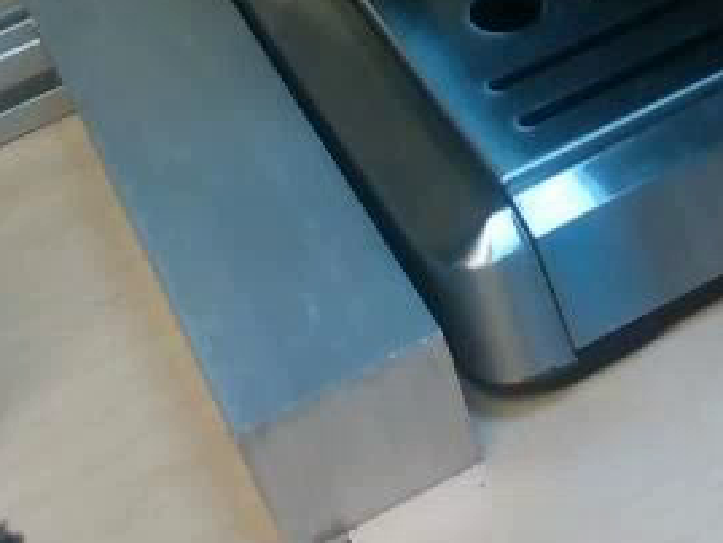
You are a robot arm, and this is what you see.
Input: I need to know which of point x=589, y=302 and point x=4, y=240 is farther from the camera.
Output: point x=4, y=240
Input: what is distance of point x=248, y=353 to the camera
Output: 36.0 cm
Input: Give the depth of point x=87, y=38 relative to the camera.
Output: 44.1 cm
